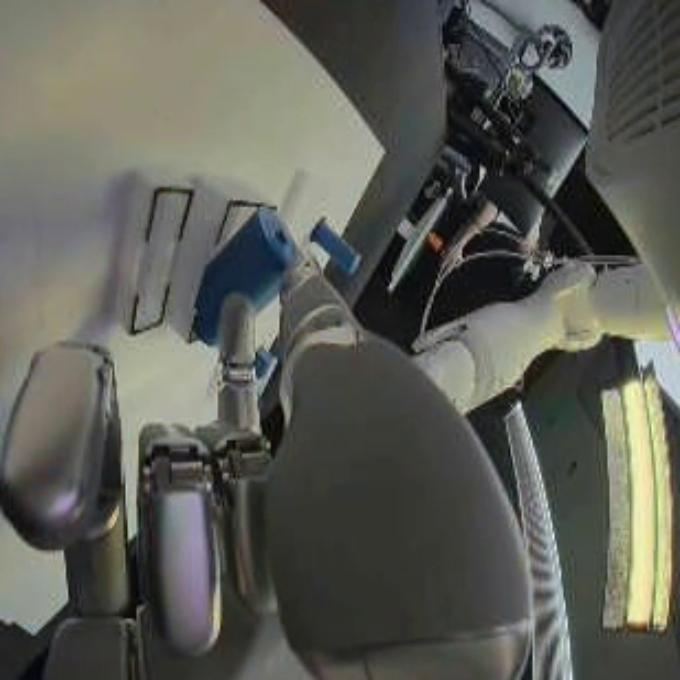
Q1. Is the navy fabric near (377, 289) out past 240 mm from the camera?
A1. I can't spot any navy fabric.

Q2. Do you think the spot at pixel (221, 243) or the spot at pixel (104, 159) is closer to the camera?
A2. The spot at pixel (104, 159).

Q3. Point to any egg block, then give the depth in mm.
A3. No egg block in view, so I can't say.

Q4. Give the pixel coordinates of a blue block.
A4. (240, 271)

